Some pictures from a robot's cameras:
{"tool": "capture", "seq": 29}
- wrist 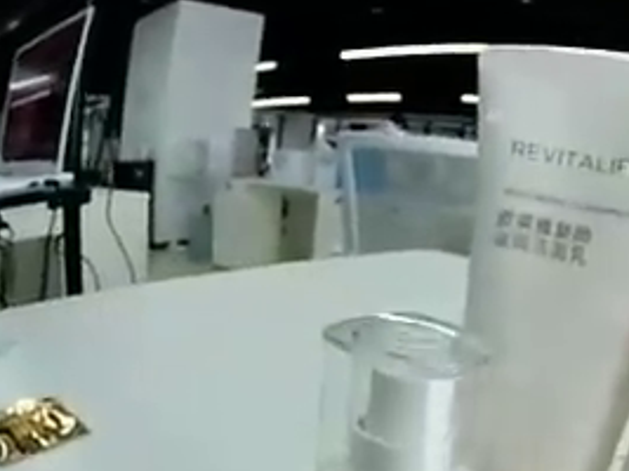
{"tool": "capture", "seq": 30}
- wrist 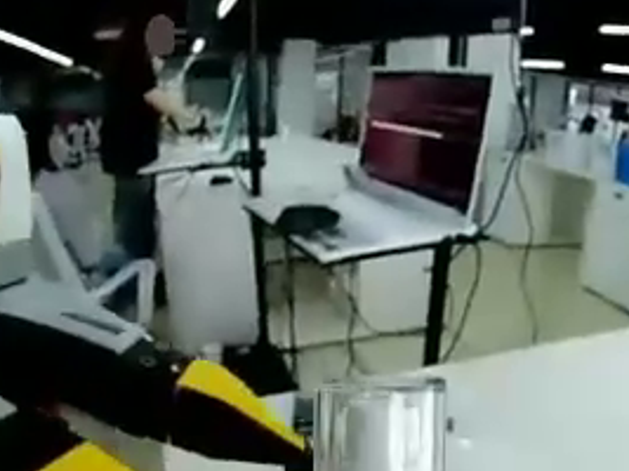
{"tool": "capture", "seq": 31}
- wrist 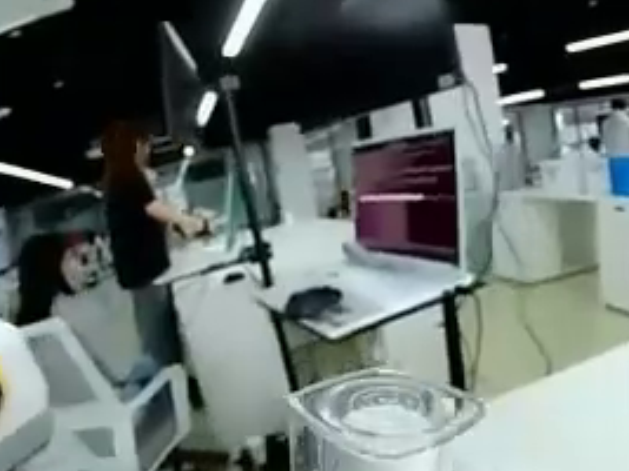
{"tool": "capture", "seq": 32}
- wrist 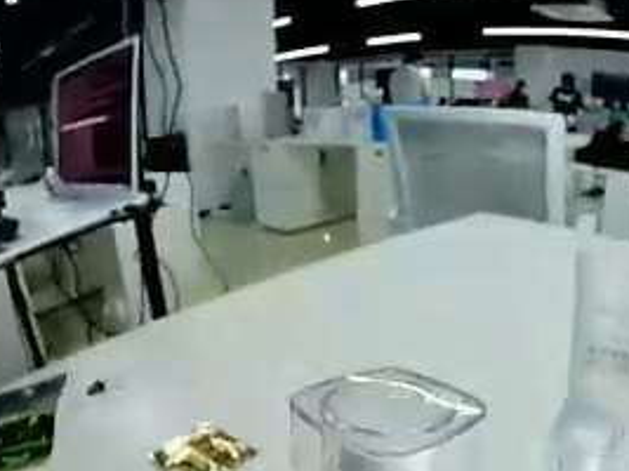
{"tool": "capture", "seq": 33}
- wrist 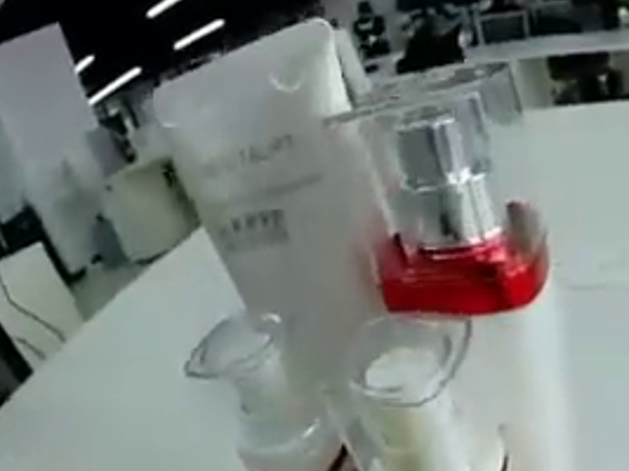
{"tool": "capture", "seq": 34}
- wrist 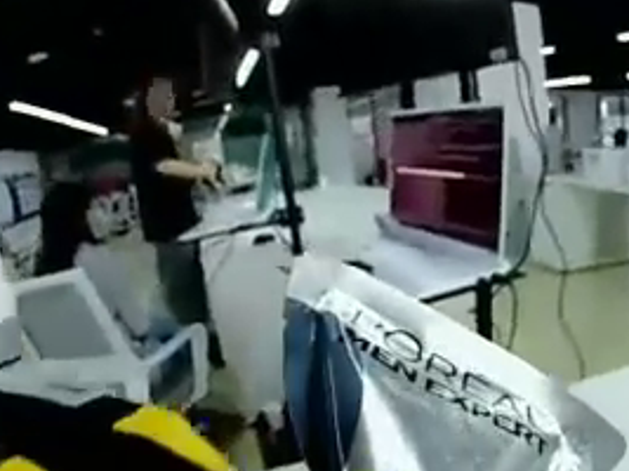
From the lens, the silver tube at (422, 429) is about 0.3 ft away.
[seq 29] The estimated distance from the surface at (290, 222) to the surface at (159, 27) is 8.2 ft.
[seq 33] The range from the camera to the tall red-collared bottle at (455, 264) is 0.3 ft.
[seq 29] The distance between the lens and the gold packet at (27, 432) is 0.8 ft.
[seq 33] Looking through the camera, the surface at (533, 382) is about 0.3 ft away.
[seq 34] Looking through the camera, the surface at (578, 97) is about 16.4 ft away.
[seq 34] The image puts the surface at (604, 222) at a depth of 10.9 ft.
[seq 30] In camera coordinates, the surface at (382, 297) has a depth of 7.0 ft.
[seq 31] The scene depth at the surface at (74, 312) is 4.7 ft.
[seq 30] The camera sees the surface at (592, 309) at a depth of 8.5 ft.
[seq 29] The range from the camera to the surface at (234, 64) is 15.5 ft.
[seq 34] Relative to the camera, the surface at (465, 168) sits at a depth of 2.5 ft.
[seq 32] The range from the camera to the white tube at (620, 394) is 0.5 ft.
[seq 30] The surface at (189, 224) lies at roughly 5.8 ft from the camera.
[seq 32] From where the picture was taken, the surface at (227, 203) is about 15.5 ft away.
